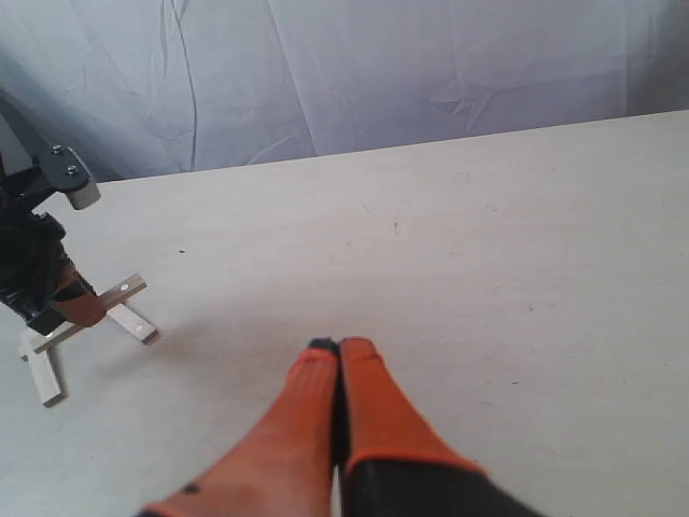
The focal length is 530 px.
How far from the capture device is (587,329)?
0.443 metres

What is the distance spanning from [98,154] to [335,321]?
0.671m

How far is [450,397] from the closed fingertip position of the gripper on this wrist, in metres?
0.325

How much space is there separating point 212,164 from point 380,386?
0.885 metres

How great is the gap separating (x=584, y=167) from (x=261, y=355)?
42.2 cm

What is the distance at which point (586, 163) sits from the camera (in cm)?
62.4

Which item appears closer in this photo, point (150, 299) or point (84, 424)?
point (84, 424)

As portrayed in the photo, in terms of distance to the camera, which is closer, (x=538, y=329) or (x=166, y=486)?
(x=166, y=486)

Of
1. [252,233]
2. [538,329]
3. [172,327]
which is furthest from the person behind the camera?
[252,233]

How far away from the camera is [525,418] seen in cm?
39.4

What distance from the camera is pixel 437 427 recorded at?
403mm

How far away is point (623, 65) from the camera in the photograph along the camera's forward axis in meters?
0.725

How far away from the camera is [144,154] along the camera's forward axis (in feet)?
3.105

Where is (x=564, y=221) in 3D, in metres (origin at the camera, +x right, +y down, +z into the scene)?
(0.229, -0.016, 0.552)

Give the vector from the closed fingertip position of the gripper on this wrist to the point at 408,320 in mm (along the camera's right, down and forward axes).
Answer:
(61, 46, 371)

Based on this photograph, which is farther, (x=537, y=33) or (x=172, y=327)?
(x=537, y=33)

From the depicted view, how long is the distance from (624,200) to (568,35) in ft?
0.900

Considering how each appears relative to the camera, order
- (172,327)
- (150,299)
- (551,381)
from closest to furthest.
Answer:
(551,381) < (172,327) < (150,299)

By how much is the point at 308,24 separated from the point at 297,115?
14.5 centimetres

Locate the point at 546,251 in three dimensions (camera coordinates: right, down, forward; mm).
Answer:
(199, 14, 523)

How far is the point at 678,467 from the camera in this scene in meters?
0.345

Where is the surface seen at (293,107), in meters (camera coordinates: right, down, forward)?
(-0.078, -0.204, 0.835)

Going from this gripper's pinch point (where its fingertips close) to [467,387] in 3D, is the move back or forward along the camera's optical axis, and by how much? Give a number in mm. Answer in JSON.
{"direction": "forward", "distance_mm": 304}

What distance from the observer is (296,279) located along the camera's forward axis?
56.8 cm

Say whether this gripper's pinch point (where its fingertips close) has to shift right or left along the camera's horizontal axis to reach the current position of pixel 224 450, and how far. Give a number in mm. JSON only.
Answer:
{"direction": "left", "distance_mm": 94}

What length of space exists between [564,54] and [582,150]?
16.4 cm

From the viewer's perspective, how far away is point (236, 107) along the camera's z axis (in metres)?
0.850
